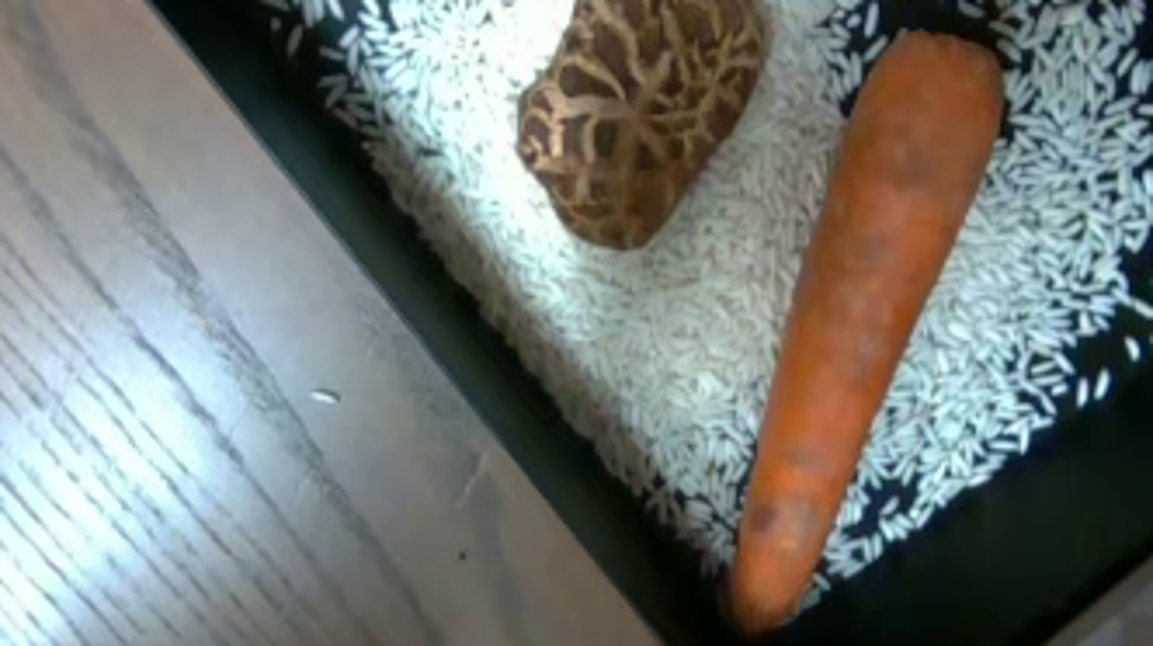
Query: Horizontally speaking, does the carrot need to move left or right to be in the middle of the image?
Result: left
Query: Is the carrot too wide to grasp if the fingers open to 0.013 m? True or false?
Result: true
Query: On screen, must the black tray at column 918, row 630 move down or up to reach the carrot?
Result: up
